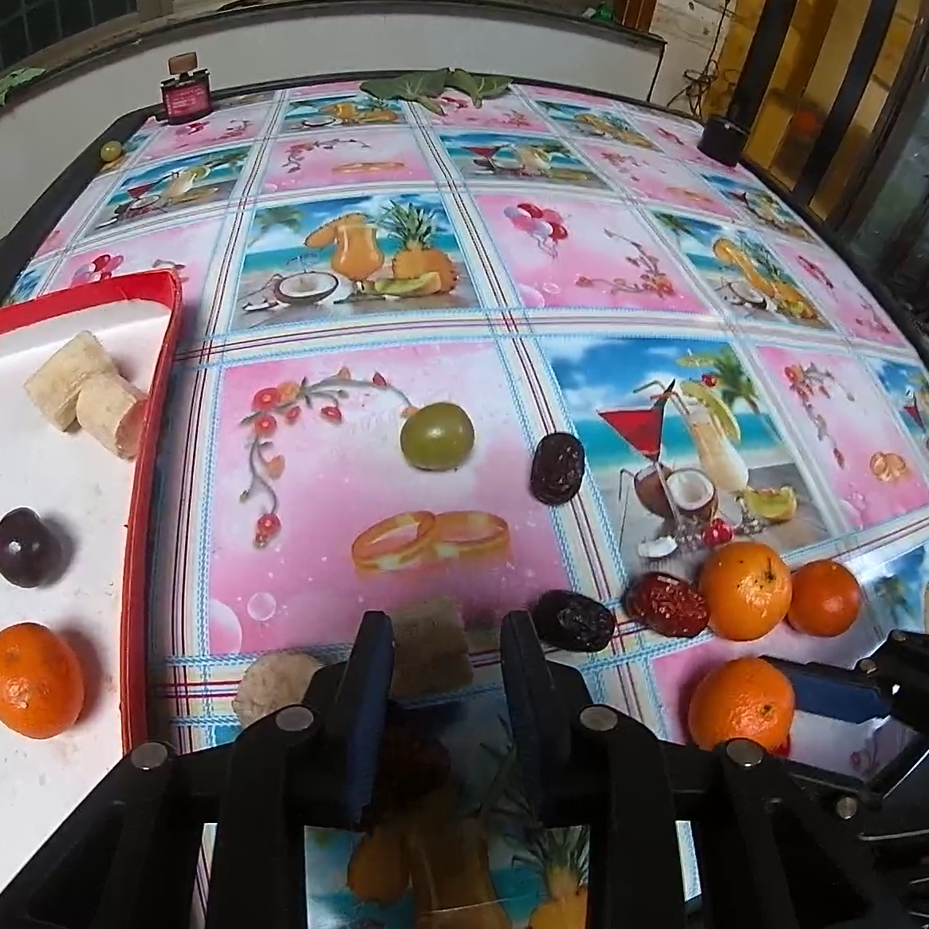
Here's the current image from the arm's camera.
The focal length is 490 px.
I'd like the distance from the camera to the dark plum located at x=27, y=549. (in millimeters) About 123 mm
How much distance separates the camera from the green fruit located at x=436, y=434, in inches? About 6.7 in
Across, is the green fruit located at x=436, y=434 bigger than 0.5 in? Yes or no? Yes
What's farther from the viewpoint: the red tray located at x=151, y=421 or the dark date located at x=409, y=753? The red tray
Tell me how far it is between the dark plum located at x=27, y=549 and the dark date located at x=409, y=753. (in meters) About 0.144 m
